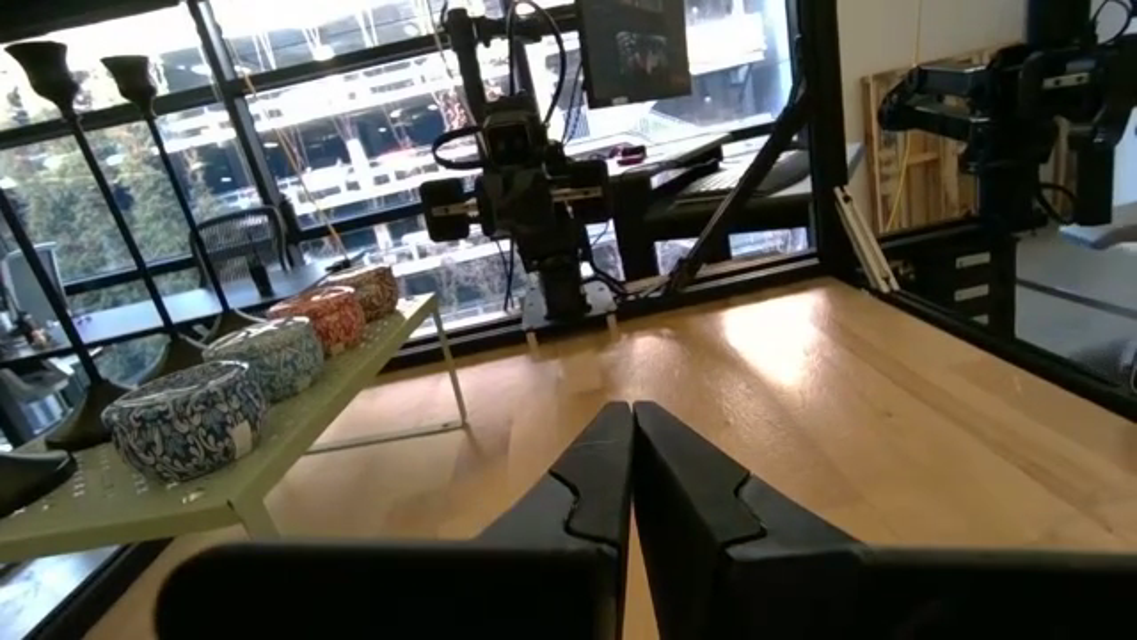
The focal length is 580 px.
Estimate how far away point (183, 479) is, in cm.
25.5
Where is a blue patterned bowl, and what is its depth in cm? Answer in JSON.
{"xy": [183, 424], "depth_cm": 24.6}
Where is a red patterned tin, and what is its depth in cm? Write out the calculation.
Position in the image: (325, 304)
Opposite edges: (306, 291), (332, 354)
Apparent size = sqrt((332 - 306)**2 + (354 - 291)**2) = 68 px
True size ~ 5.0 cm
Distance = focal length * true size / apparent size = 580 * 5.0 / 68 = 42.6 cm
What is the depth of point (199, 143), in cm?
308.3
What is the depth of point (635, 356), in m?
0.640
